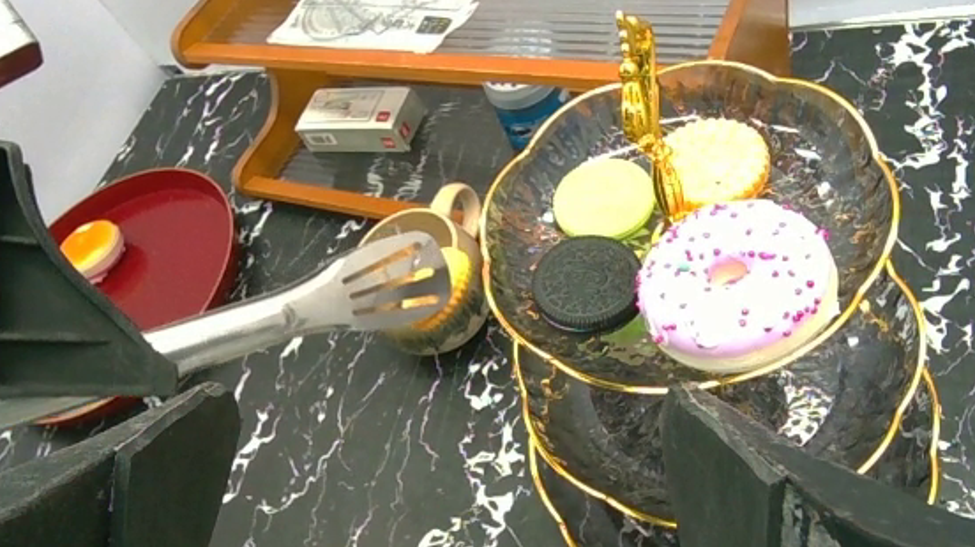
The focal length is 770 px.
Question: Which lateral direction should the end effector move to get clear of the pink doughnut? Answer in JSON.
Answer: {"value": "left"}

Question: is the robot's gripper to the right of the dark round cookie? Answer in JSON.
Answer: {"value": false}

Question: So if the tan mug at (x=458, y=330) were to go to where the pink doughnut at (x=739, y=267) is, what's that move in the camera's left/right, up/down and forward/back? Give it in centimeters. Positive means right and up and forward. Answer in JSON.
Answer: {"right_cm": 10.7, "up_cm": 2.9, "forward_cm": -29.8}

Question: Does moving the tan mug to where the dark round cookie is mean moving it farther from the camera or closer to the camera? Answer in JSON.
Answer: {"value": "closer"}

